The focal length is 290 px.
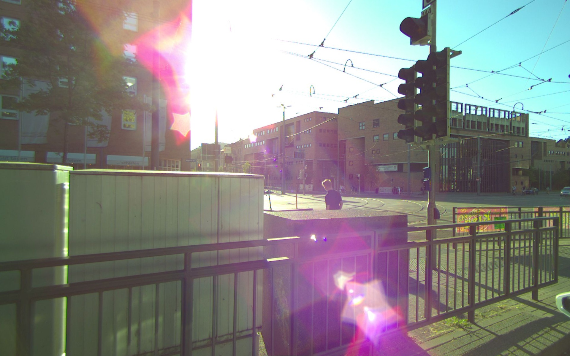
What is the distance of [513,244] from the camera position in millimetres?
7324

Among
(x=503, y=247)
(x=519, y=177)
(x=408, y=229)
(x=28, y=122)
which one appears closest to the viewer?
(x=503, y=247)

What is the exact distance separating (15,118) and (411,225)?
27.7m

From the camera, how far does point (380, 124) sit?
6718 cm

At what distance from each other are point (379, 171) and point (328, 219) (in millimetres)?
63936

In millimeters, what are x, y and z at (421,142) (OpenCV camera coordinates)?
(2388, -641, 5206)

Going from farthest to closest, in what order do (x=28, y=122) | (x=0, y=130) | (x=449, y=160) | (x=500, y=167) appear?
(x=500, y=167) → (x=449, y=160) → (x=0, y=130) → (x=28, y=122)

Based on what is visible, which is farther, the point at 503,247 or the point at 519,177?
the point at 519,177

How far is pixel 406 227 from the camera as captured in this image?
1043 centimetres

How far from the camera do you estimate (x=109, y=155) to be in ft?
79.8

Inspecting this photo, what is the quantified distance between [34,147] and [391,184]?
56.9 metres

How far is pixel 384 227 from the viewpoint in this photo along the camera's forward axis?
34.1 ft

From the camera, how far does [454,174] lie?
64.9 metres

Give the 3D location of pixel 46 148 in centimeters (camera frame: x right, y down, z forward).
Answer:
(-1848, -236, 2246)

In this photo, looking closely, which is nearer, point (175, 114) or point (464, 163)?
point (175, 114)

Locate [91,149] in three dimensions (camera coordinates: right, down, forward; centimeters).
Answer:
(-1595, -244, 2385)

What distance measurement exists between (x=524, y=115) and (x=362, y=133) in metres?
44.6

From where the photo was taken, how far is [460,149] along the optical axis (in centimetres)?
6489

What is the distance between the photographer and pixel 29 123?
60.2ft

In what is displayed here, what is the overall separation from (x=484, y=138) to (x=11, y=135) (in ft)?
260

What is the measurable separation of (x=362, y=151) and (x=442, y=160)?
59.4 feet

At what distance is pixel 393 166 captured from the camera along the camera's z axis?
213ft

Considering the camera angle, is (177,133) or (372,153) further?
(372,153)
